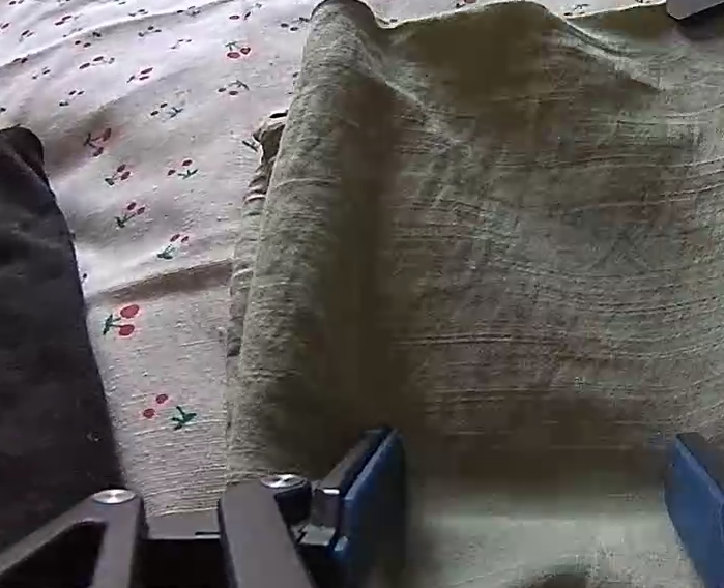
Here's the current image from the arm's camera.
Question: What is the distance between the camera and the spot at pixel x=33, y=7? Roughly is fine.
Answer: 44 cm or so.

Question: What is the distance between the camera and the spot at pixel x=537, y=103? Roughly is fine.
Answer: 19 cm or so.

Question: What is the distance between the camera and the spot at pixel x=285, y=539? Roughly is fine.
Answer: 9 cm or so.

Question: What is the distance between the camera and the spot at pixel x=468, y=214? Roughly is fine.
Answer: 18 cm or so.

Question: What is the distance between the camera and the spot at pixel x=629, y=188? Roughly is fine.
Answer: 18 cm or so.

